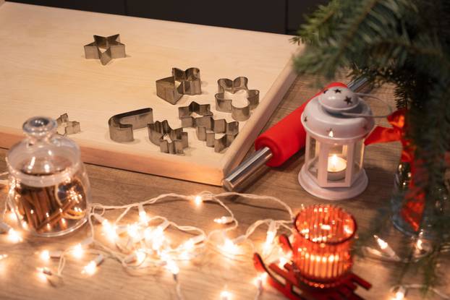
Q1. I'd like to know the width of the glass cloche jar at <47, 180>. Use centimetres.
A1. Just about 8.8 cm.

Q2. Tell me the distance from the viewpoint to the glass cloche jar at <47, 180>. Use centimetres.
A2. 112.5 cm, roughly.

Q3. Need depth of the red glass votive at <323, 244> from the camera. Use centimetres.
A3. 103.2 cm or so.

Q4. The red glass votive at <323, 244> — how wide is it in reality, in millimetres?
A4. Approximately 60 mm.

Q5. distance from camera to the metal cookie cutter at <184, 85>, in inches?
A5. Its depth is about 55.2 in.

